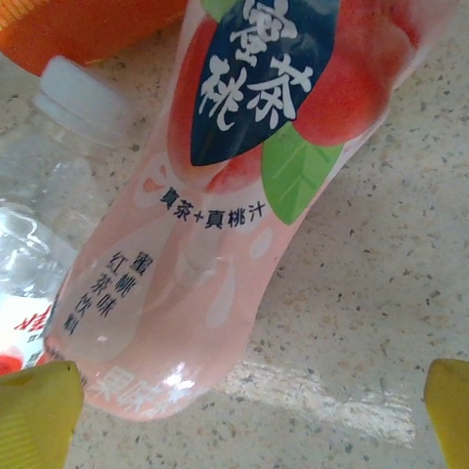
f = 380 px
**Right or left: which way to slide the gripper toward the orange bottle at pixel (70, 23)?**
Left

**Given the gripper's current pointing direction, how far ahead of the fingertips is the pink bottle at pixel (227, 216)?**
2.2 cm

**How far ahead of the fingertips, along the gripper's axis, is the orange bottle at pixel (70, 23)?**
7.4 cm

**what in-plane offset gets the end effector aligned with the pink bottle at pixel (227, 216) in the wrist cam view**
Left 0.6 cm and up 3.4 cm

